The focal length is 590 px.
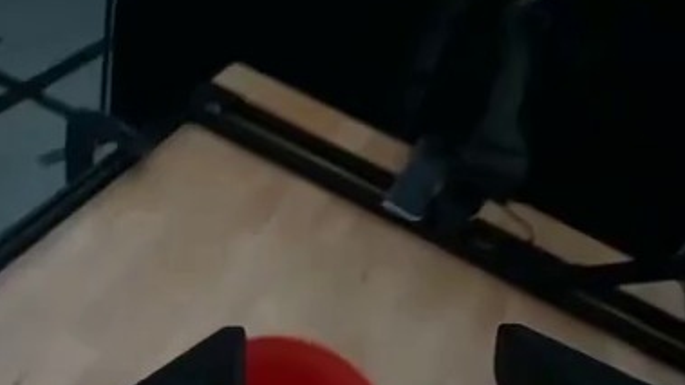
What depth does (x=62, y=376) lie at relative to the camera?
0.462 metres

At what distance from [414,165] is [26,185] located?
4.295 feet

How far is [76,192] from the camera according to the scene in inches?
23.64

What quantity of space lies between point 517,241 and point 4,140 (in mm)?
1618

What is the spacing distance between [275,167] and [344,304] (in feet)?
0.724

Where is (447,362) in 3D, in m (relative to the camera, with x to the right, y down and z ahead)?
(0.108, 0.176, 0.598)

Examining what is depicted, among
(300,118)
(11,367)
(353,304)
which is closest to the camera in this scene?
(11,367)

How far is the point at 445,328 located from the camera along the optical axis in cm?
63.2

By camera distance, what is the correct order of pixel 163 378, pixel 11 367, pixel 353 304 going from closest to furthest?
pixel 163 378 → pixel 11 367 → pixel 353 304

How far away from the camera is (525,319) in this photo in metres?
0.683

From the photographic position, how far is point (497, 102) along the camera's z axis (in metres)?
0.656

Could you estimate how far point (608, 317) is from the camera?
71.1 centimetres

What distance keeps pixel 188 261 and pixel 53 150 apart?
1409 millimetres

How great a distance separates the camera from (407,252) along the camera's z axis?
704 millimetres

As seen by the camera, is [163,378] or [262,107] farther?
[262,107]

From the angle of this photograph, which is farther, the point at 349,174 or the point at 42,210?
the point at 349,174

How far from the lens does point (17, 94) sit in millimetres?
1929

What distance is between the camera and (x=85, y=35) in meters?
2.282

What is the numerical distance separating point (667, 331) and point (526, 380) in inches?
29.21

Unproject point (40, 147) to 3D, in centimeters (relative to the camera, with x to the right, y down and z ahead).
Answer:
(-93.1, -14.0, 177.6)

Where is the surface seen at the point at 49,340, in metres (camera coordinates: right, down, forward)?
(-0.252, 0.127, 0.481)

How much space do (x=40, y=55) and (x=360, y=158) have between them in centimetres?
179.1

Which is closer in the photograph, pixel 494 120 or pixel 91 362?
pixel 91 362
